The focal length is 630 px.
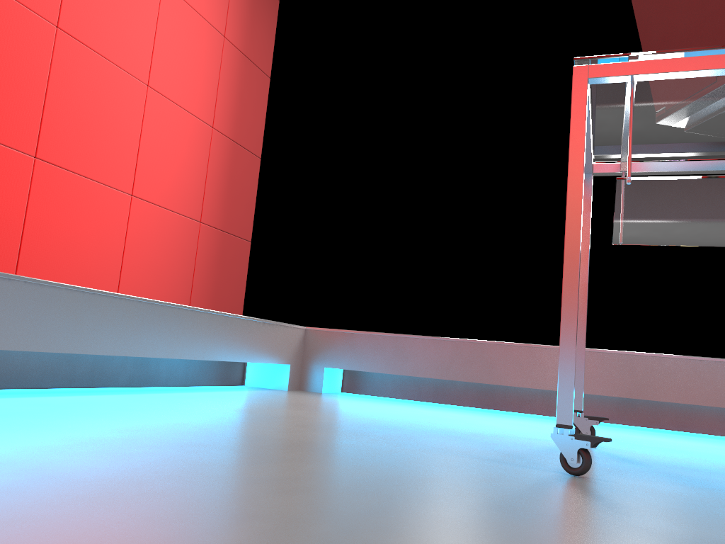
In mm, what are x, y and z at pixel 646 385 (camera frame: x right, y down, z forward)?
(929, 372, 2057)

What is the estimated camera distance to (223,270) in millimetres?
3371

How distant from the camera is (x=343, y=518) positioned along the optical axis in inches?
23.1

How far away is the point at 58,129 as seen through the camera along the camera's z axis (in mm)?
2335

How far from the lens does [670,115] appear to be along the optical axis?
1258 mm

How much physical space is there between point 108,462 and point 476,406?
1.87 meters

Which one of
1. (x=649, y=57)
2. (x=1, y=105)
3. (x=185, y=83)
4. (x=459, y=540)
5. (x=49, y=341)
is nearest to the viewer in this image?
(x=459, y=540)

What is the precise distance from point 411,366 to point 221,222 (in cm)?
150

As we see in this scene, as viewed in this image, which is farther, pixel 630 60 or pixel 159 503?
pixel 630 60

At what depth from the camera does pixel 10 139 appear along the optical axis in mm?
2154

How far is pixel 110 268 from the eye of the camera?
2607mm

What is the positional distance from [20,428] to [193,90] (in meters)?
2.44

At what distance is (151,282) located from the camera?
284 cm

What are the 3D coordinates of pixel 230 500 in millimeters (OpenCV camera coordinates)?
(-130, 225, 618)

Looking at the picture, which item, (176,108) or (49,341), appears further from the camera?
(176,108)

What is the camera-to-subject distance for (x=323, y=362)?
248cm

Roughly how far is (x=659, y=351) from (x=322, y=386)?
4.95 ft

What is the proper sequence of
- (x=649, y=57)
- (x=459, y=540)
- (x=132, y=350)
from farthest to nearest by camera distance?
(x=132, y=350) → (x=649, y=57) → (x=459, y=540)

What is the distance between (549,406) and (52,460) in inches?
76.7

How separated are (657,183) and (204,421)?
0.93 metres

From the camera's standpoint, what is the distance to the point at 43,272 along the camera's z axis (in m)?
2.30

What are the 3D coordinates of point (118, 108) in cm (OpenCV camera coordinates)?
(-102, -68, 262)
